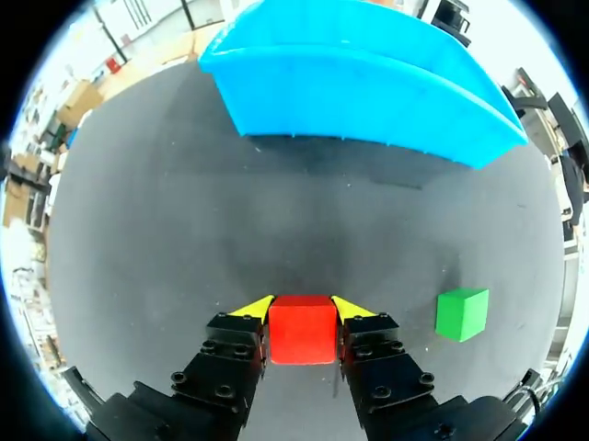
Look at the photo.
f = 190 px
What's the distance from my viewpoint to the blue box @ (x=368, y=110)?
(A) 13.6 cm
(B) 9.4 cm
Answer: (B)
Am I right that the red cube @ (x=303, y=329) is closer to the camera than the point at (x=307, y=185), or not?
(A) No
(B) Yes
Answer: (B)
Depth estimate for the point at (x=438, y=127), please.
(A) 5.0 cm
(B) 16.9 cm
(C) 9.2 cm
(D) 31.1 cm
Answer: (C)
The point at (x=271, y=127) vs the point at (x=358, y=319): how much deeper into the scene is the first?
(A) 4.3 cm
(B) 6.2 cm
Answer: (A)
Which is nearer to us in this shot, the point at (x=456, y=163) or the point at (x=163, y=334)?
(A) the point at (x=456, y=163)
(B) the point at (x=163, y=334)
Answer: (B)
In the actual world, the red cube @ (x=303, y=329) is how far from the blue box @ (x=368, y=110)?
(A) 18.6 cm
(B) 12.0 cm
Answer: (B)
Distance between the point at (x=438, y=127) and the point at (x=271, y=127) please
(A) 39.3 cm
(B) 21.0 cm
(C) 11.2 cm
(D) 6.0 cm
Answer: (C)
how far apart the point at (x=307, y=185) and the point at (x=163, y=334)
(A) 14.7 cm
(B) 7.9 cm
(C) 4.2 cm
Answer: (A)
